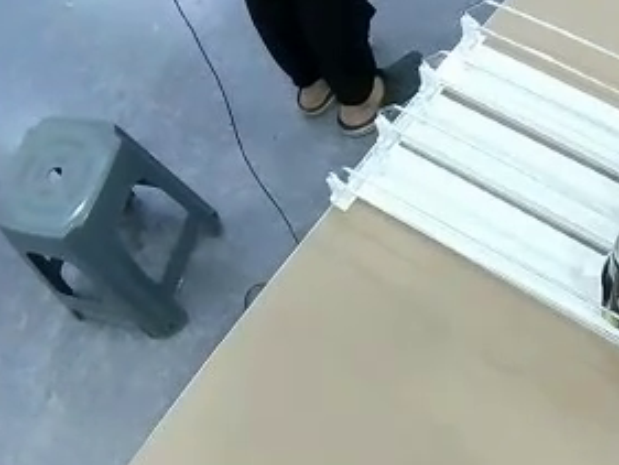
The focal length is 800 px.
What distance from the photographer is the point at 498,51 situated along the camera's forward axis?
79.4cm

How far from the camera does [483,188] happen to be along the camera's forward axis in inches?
28.69

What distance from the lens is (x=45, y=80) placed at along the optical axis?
90.30 inches

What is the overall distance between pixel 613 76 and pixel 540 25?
0.333 ft

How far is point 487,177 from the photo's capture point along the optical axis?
732 mm

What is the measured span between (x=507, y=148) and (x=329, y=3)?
33.09 inches

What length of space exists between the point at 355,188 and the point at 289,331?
0.15 meters

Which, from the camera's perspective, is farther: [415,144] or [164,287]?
[164,287]

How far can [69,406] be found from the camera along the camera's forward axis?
1.77 metres

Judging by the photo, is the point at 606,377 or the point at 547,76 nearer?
the point at 606,377

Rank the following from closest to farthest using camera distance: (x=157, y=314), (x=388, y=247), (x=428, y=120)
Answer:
(x=388, y=247) < (x=428, y=120) < (x=157, y=314)

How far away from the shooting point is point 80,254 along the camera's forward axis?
1.50 meters

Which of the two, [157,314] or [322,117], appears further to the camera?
[322,117]

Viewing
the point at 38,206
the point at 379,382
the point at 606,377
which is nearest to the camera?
the point at 606,377

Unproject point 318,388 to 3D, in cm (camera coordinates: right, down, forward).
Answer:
(0.6, 13.6, 68.7)

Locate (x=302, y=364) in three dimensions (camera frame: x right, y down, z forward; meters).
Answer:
(-0.007, 0.117, 0.701)

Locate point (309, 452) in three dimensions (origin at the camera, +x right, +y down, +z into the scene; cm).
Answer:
(-0.4, 18.8, 66.3)

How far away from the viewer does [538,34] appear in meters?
0.80

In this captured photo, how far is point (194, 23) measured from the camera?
7.321 ft

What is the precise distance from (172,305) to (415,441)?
3.873 ft

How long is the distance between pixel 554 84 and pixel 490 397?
32.4 centimetres

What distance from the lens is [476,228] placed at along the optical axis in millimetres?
711

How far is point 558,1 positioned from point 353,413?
491mm
